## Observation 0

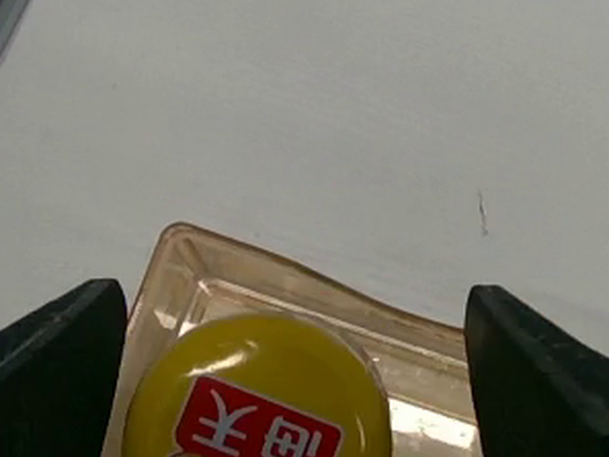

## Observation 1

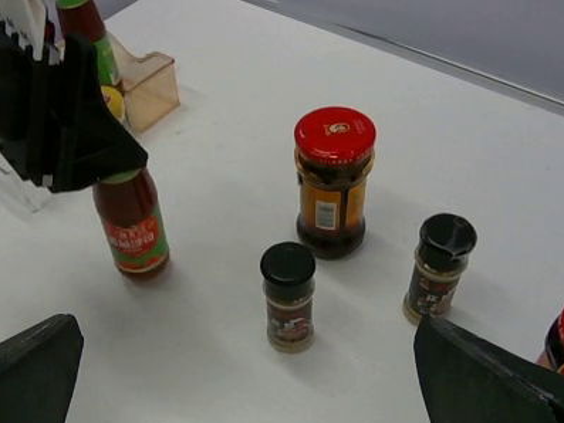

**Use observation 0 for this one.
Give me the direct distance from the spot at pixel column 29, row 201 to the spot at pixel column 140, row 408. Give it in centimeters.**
21.9

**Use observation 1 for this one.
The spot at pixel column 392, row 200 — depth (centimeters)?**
58.5

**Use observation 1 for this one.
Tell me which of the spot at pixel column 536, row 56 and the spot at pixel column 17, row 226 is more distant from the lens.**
spot at pixel column 536, row 56

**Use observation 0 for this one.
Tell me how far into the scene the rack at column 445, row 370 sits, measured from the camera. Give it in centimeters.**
28.3

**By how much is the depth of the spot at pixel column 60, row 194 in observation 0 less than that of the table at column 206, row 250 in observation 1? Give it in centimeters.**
24.8

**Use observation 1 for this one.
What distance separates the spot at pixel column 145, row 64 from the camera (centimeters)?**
68.0

